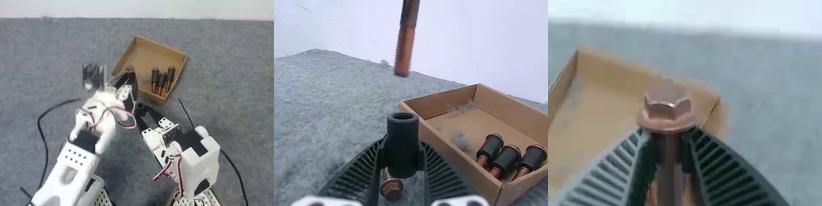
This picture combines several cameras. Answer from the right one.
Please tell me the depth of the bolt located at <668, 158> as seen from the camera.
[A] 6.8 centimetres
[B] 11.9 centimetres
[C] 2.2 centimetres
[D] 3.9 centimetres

[B]

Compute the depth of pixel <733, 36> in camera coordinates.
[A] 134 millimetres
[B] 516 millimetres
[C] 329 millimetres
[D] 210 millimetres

[B]

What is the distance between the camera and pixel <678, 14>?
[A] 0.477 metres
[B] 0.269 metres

[A]

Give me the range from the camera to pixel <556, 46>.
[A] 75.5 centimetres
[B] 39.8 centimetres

[B]

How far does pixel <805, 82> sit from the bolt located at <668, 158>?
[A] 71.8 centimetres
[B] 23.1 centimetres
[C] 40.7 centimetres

[C]

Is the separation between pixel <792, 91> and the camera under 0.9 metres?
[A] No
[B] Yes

[B]

